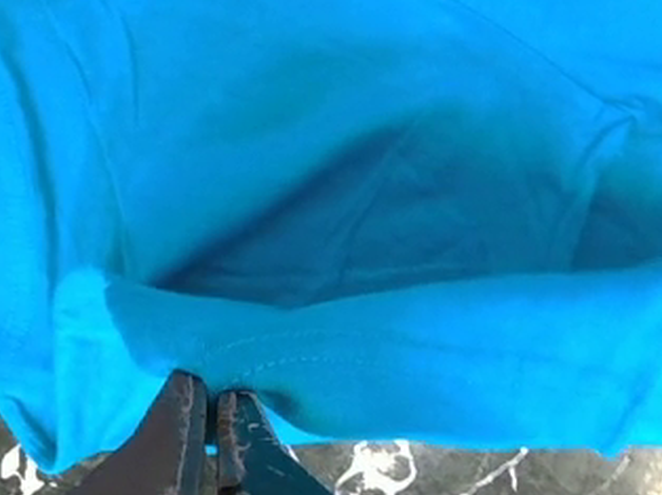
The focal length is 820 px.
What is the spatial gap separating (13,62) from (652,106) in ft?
0.722

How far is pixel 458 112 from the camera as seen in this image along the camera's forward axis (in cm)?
28.4

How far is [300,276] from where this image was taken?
0.304 m

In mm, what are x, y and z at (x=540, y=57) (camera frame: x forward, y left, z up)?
(279, -67, 61)

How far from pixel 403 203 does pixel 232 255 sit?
6.4cm

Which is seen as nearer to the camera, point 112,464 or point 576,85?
point 112,464

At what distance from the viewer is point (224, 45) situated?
28.3 centimetres

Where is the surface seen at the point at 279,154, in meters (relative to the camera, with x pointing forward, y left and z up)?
(0.290, 0.019, 0.032)

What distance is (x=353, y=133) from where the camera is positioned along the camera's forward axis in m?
0.287

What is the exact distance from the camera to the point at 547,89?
0.280m

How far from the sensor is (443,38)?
10.95 inches

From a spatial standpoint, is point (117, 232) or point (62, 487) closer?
point (62, 487)

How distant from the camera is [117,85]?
29.1 centimetres

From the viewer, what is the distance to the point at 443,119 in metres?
0.285

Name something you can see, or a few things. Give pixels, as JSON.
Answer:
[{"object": "hem", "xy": [393, 350]}]

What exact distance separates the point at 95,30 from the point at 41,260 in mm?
89

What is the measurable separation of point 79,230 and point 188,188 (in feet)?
0.154

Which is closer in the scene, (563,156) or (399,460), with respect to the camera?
(563,156)
